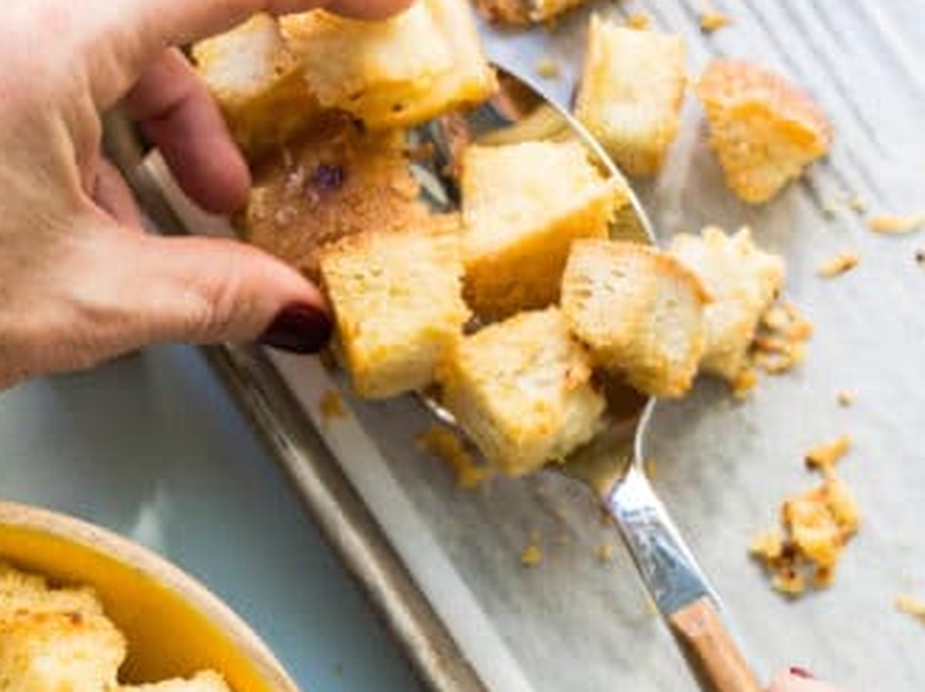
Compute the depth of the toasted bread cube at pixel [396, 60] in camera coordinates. 63 centimeters
